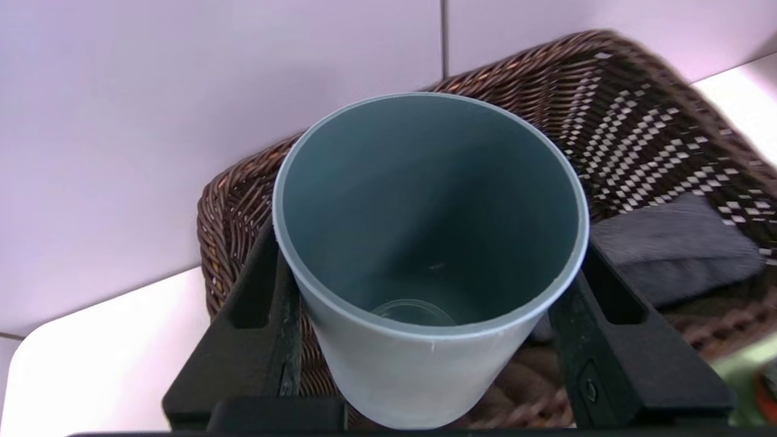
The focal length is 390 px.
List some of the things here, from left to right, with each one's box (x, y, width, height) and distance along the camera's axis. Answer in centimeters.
- brown wicker basket: [197, 30, 580, 398]; 25.9 cm
- dark gray cloth: [532, 194, 232, 146]; 19.3 cm

